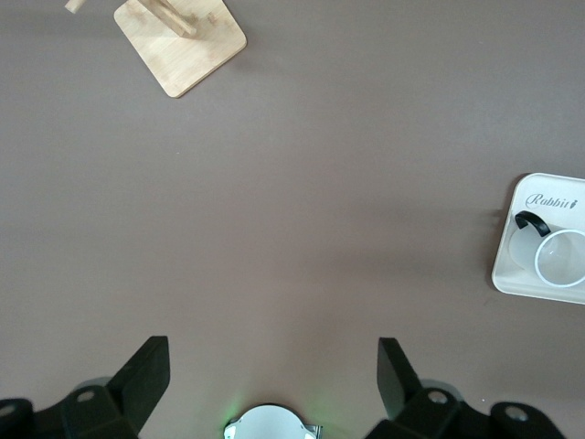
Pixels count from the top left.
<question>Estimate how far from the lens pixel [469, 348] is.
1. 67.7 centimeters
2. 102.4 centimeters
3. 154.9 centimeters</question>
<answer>1</answer>
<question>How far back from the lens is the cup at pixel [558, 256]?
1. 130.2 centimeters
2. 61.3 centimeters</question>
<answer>2</answer>
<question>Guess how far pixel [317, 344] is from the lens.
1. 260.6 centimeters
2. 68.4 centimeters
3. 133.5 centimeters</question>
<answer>2</answer>
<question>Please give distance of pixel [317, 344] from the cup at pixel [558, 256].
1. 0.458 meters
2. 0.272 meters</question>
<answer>1</answer>
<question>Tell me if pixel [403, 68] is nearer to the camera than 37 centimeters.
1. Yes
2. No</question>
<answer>2</answer>
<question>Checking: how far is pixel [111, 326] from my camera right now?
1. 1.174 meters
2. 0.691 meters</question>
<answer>2</answer>
